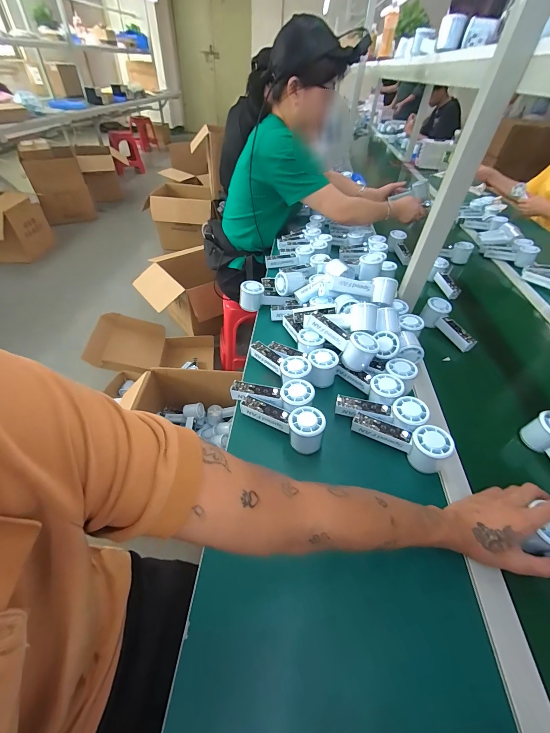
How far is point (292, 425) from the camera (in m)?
0.479
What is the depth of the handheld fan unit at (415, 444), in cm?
49.2
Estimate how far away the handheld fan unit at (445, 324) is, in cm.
73.5
